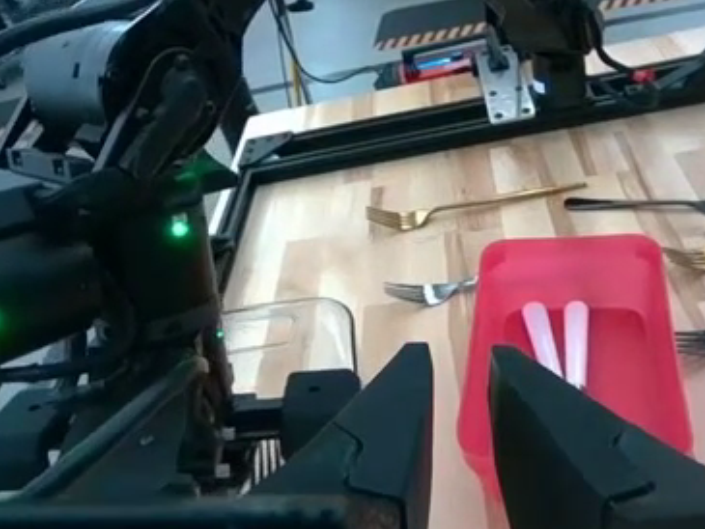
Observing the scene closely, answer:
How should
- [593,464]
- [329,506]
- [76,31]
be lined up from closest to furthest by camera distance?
1. [329,506]
2. [593,464]
3. [76,31]

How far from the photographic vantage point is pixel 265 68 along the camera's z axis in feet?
10.56

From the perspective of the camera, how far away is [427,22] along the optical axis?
3137 millimetres

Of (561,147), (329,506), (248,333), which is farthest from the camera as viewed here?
(561,147)

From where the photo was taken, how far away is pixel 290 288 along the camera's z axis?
1.949 feet

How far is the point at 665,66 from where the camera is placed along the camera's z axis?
2.212ft

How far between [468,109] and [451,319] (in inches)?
12.39

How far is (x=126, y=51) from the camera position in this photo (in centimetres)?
24.4

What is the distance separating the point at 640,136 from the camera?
62.9 centimetres

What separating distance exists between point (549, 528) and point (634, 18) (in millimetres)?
3042

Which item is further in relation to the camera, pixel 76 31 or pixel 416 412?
pixel 76 31

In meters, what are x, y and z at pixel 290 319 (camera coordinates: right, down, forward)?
(-0.053, 0.049, 0.562)

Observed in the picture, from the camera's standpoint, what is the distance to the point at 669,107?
651mm

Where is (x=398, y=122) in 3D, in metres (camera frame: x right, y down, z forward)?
(0.056, -0.169, 0.741)

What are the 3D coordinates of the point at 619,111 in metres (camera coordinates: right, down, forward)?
(0.292, -0.168, 0.660)

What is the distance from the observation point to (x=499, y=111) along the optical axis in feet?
2.27

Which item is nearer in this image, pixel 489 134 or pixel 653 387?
pixel 653 387

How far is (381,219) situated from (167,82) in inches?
15.53

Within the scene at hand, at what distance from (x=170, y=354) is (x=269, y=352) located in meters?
0.26

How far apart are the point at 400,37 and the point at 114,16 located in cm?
301.2

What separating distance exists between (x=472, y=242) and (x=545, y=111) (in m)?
0.20

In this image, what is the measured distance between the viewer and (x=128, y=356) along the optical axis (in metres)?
0.28

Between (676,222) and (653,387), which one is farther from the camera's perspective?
(676,222)
